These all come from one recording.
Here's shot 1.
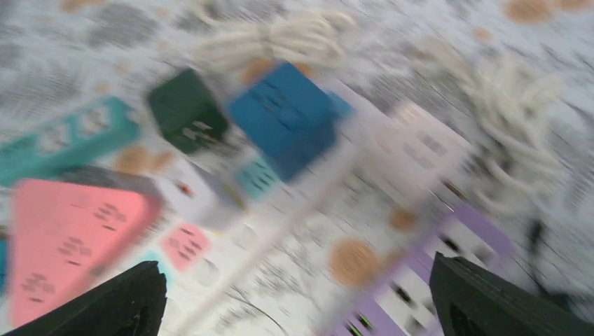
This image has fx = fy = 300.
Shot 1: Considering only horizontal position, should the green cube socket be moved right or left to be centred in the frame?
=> Right
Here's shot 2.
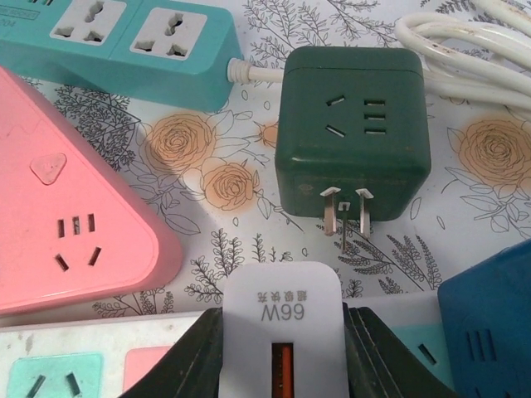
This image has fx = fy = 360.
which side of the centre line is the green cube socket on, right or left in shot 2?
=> Right
